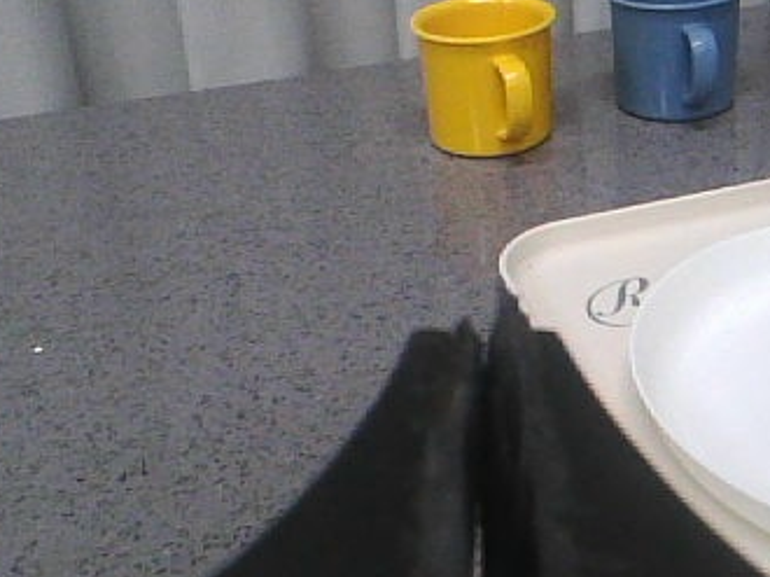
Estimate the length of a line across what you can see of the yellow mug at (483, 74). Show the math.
Actual span ≈ 6.8 cm
Edges: (423, 74), (551, 74)
Span in pixels = 551 − 423 = 128 px
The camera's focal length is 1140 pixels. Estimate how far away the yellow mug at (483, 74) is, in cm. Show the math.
Distance = focal length × actual span ÷ span in pixels = 1140 × 6.8 ÷ 128 = 60.6 cm
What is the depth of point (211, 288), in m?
0.502
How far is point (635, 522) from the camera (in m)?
0.081
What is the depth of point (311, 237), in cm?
54.0
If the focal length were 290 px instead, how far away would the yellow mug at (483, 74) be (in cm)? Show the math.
Distance = focal length × actual span ÷ span in pixels = 290 × 6.8 ÷ 128 = 15.4 cm
